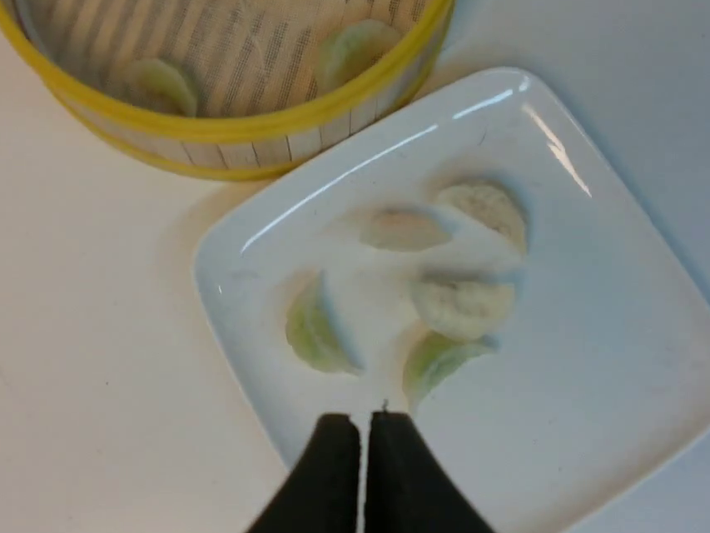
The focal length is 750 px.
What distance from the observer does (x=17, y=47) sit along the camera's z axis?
0.368 meters

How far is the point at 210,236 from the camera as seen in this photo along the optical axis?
409 millimetres

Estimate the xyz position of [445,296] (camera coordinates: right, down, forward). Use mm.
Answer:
(48, 16, 401)

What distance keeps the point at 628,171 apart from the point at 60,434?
34.8cm

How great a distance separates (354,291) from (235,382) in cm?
8.1

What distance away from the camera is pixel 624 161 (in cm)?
44.5

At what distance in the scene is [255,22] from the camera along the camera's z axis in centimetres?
41.9

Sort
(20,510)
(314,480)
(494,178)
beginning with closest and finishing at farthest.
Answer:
(314,480), (20,510), (494,178)

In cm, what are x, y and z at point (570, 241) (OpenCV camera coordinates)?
(12.2, -1.4, 42.7)

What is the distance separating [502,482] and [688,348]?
129mm

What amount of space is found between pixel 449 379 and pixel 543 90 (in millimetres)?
172

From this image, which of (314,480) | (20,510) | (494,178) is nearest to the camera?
(314,480)

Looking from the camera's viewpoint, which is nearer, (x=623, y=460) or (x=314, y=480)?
(x=314, y=480)

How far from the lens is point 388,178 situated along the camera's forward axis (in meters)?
0.422

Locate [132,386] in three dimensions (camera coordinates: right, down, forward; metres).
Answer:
(-0.118, 0.064, 0.398)

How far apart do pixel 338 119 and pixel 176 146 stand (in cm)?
8.3

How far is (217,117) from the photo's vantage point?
0.404 metres

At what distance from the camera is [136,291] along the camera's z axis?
0.410m

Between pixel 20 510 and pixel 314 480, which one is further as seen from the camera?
pixel 20 510

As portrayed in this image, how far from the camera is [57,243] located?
41.4cm

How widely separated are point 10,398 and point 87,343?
0.048 m

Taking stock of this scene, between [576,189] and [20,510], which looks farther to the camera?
[576,189]

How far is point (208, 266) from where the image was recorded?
0.405 meters
